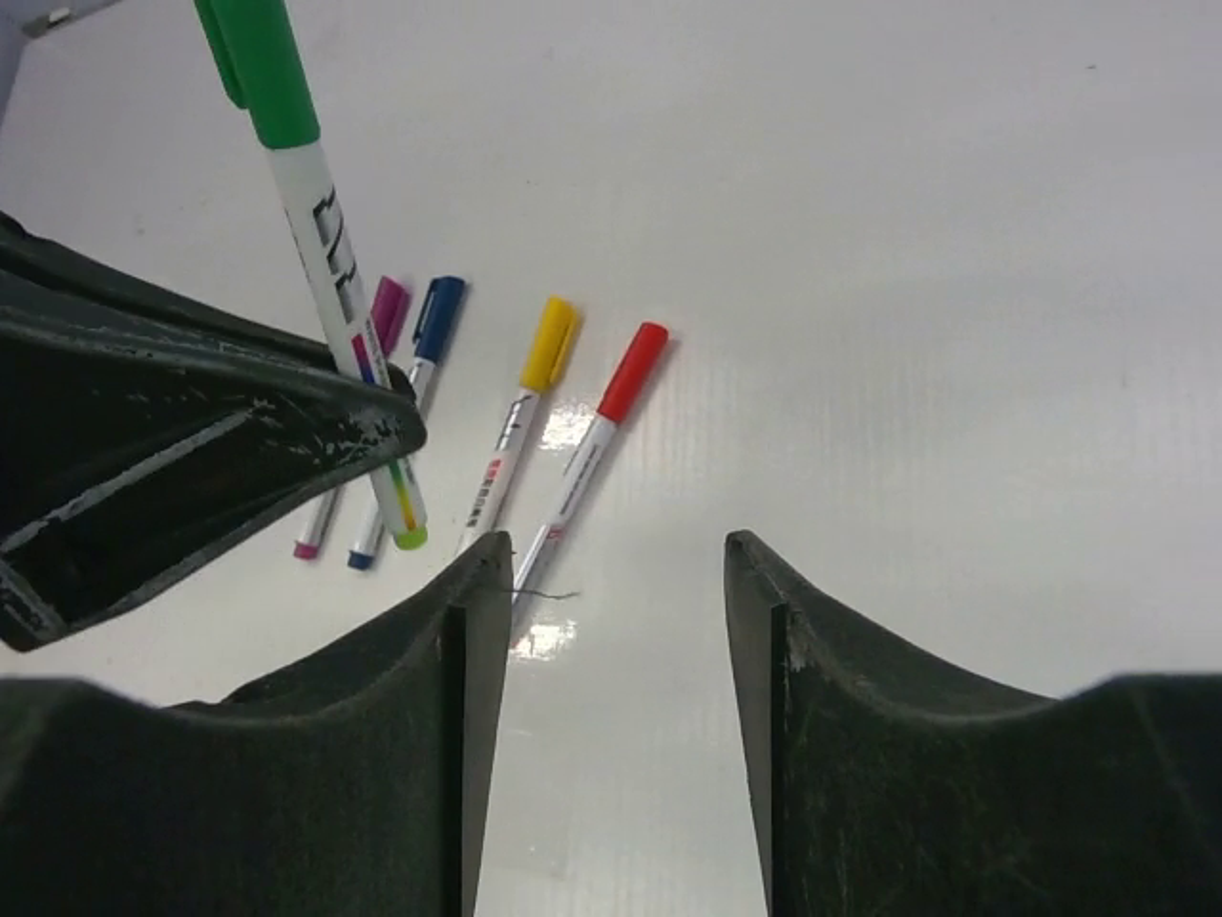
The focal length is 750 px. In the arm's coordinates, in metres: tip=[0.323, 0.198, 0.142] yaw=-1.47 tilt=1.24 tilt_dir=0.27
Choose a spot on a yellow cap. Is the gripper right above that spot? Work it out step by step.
Yellow cap: at (548, 352)
Where the gripper would land: (782, 614)
Gap right in the picture ≈ -0.087 m
Gap up in the picture ≈ 0.112 m
Picture right, in the arm's axes = (cos(yaw), sin(yaw)) = (cos(-1.47), sin(-1.47)) = (0.101, -0.995)
Picture up, in the arm's axes = (-sin(yaw), cos(yaw)) = (0.995, 0.101)
Move = gap right * picture right + gap up * picture up = -0.087 * (0.101, -0.995) + 0.112 * (0.995, 0.101) = (0.103, 0.098) m
New position = tip + move = (0.323, 0.198) + (0.103, 0.098) = (0.426, 0.296) m
Length of the move = sqrt(0.103^2 + 0.098^2) = 0.142 m
Lined up (within 0.02 m)? 0.142 >= 0.02, so no
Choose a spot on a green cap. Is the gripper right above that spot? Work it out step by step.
Green cap: at (249, 33)
Where the gripper would land: (782, 614)
Gap right in the picture ≈ -0.029 m
Gap up in the picture ≈ 0.073 m
Picture right, in the arm's axes = (cos(yaw), sin(yaw)) = (cos(-1.47), sin(-1.47)) = (0.101, -0.995)
Picture up, in the arm's axes = (-sin(yaw), cos(yaw)) = (0.995, 0.101)
Move = gap right * picture right + gap up * picture up = -0.029 * (0.101, -0.995) + 0.073 * (0.995, 0.101) = (0.070, 0.036) m
New position = tip + move = (0.323, 0.198) + (0.070, 0.036) = (0.393, 0.234) m
Length of the move = sqrt(0.070^2 + 0.036^2) = 0.079 m
Lined up (within 0.02 m)? 0.079 >= 0.02, so no
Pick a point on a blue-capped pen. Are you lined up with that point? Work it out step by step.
Blue-capped pen: at (443, 297)
Where the gripper would land: (782, 614)
Gap right in the picture ≈ -0.143 m
Gap up in the picture ≈ 0.151 m
Picture right, in the arm's axes = (cos(yaw), sin(yaw)) = (cos(-1.47), sin(-1.47)) = (0.101, -0.995)
Picture up, in the arm's axes = (-sin(yaw), cos(yaw)) = (0.995, 0.101)
Move = gap right * picture right + gap up * picture up = -0.143 * (0.101, -0.995) + 0.151 * (0.995, 0.101) = (0.136, 0.158) m
New position = tip + move = (0.323, 0.198) + (0.136, 0.158) = (0.459, 0.356) m
Length of the move = sqrt(0.136^2 + 0.158^2) = 0.208 m
Lined up (within 0.02 m)? 0.208 >= 0.02, so no
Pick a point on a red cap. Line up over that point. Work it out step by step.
Red cap: at (652, 339)
Where the gripper would land: (782, 614)
Gap right in the picture ≈ -0.040 m
Gap up in the picture ≈ 0.108 m
Picture right, in the arm's axes = (cos(yaw), sin(yaw)) = (cos(-1.47), sin(-1.47)) = (0.101, -0.995)
Picture up, in the arm's axes = (-sin(yaw), cos(yaw)) = (0.995, 0.101)
Move = gap right * picture right + gap up * picture up = -0.040 * (0.101, -0.995) + 0.108 * (0.995, 0.101) = (0.103, 0.051) m
New position = tip + move = (0.323, 0.198) + (0.103, 0.051) = (0.426, 0.249) m
Length of the move = sqrt(0.103^2 + 0.051^2) = 0.115 m
Already lined up (within 0.02 m)? 0.115 >= 0.02, so no
